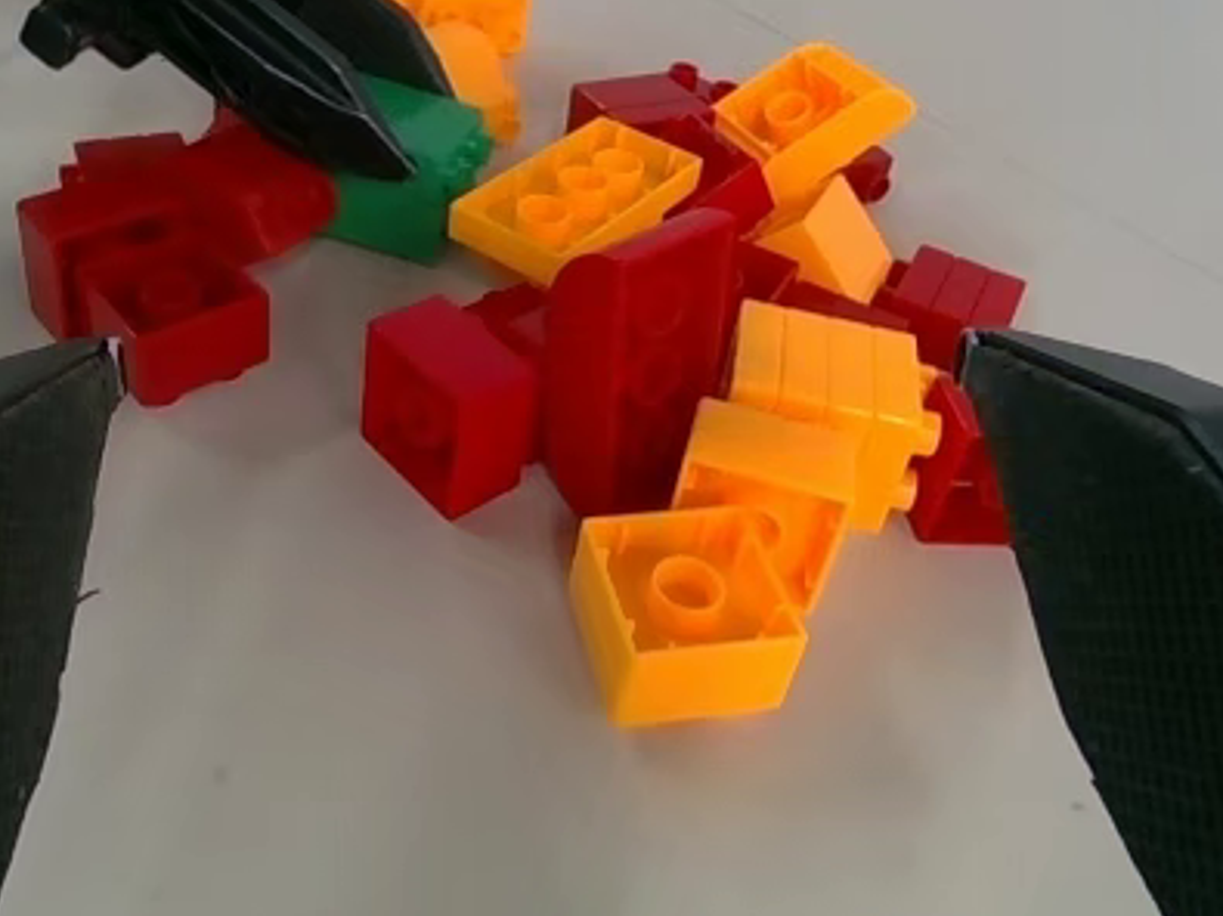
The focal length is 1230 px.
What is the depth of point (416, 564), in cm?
23.5
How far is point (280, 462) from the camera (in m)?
0.256
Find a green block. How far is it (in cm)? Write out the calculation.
Pixel: (379, 215)
Opposite edges: (387, 251), (433, 93)
Size in the image = sqrt((433 - 387)**2 + (251 - 93)**2) = 165 px
Actual size ~ 4.1 cm
Depth = focal length * actual size / size in the image = 1230 * 4.1 / 165 = 30.6 cm
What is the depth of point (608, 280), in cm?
22.3
